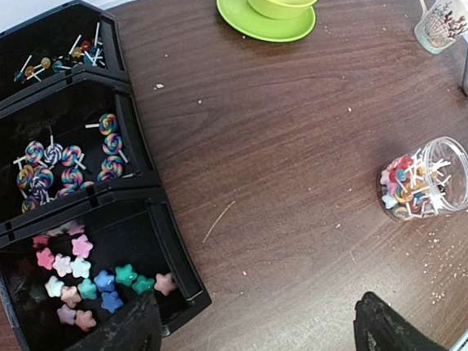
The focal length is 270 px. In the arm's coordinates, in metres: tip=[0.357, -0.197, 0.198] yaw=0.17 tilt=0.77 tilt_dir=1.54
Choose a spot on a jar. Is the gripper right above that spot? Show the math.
Jar: pixel (427, 180)
Where the gripper would land: (222, 275)
Gap right in the image ≈ 0.202 m
Gap up in the image ≈ 0.089 m
Image right, in the arm's axes = (cos(yaw), sin(yaw)) = (cos(0.17), sin(0.17)) = (0.986, 0.169)
Image up, in the arm's axes = (-sin(yaw), cos(yaw)) = (-0.169, 0.986)
Move = gap right × image right + gap up × image up = 0.202 × (0.986, 0.169) + 0.089 × (-0.169, 0.986) = (0.184, 0.122) m
Target = tip + move = (0.357, -0.197) + (0.184, 0.122) = (0.541, -0.075) m
Distance to move = √(0.184² + 0.122²) = 0.221 m
Lined up (within 0.02 m)? 0.221 ≥ 0.02, so no
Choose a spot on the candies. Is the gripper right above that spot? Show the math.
Candies: pixel (87, 291)
Where the gripper would land: (222, 275)
Gap right in the image ≈ -0.139 m
Gap up in the image ≈ -0.028 m
Image right, in the arm's axes = (cos(yaw), sin(yaw)) = (cos(0.17), sin(0.17)) = (0.986, 0.169)
Image up, in the arm's axes = (-sin(yaw), cos(yaw)) = (-0.169, 0.986)
Move = gap right × image right + gap up × image up = -0.139 × (0.986, 0.169) + (-0.028) × (-0.169, 0.986) = (-0.132, -0.051) m
Target = tip + move = (0.357, -0.197) + (-0.132, -0.051) = (0.225, -0.248) m
Distance to move = √((-0.132)² + (-0.051)²) = 0.142 m
Lined up (within 0.02 m)? 0.142 ≥ 0.02, so no
